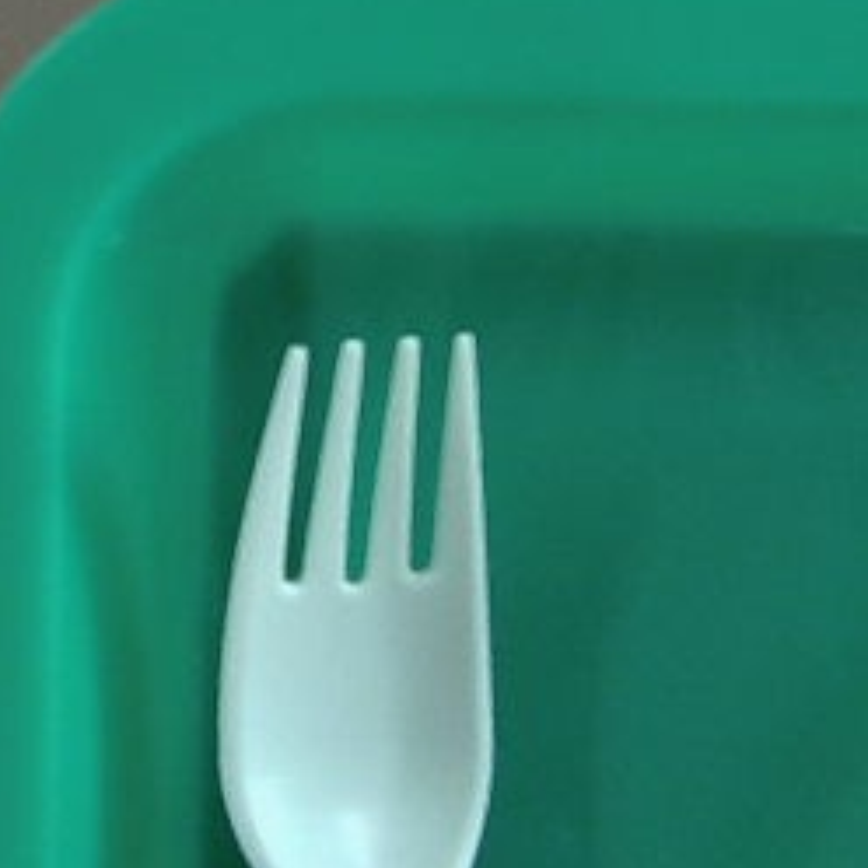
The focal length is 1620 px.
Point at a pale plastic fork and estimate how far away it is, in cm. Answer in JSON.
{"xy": [355, 680], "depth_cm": 14.8}
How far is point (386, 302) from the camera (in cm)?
16.9
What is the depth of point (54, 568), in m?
0.141
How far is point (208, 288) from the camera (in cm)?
16.5
